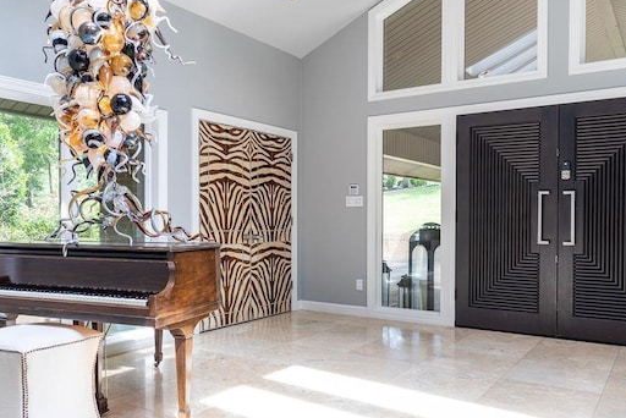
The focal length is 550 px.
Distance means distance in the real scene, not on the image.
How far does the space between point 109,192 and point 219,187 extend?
2046 mm

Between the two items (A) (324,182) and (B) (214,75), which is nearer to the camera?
(B) (214,75)

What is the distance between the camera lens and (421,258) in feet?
17.8

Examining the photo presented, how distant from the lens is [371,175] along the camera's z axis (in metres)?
5.68

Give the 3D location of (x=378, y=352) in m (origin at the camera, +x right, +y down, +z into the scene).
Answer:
(0.50, 1.11, 4.20)

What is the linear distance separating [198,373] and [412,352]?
1.65m

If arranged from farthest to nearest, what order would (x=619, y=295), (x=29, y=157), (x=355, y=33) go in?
1. (x=355, y=33)
2. (x=619, y=295)
3. (x=29, y=157)

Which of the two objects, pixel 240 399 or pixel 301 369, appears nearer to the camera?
pixel 240 399

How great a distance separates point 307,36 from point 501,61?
1956mm

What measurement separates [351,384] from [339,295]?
99.0 inches

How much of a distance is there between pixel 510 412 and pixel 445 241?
248 centimetres

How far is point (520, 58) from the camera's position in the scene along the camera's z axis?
4.99 meters

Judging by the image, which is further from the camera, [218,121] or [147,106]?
[218,121]

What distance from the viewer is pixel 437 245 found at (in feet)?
17.5

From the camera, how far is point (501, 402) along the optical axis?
307cm

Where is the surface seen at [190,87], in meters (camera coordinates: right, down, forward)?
(-1.06, -1.05, 4.74)

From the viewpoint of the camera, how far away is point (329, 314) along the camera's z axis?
19.1 feet

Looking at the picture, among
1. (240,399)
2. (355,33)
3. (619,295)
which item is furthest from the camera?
(355,33)

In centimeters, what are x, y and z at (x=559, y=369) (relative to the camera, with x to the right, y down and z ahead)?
(168, 110, 377)

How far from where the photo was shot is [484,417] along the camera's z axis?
2.84m

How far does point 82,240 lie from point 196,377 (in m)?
1.14

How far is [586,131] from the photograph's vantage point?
463cm

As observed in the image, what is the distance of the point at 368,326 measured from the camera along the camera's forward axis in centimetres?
519
